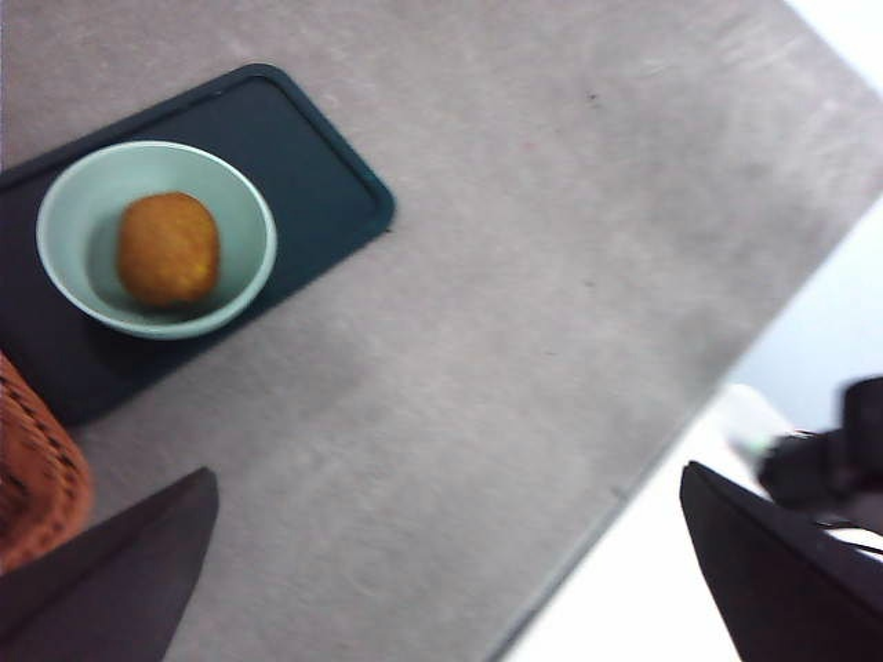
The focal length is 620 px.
Report the horizontal and vertical correction that brings the gripper in line with the dark tray at (250, 116).

Approximately 0.150 m left and 0.058 m up.

Euclidean distance, fingertips → the bowl at (84, 203)?

It measures 0.343 m.

In 3D, how far are the fingertips from the basket at (44, 469)?

About 0.259 m from the basket at (44, 469).

Tell me how much farther the gripper must advance to line up with the dark tray at (250, 116).

0.385 m more.

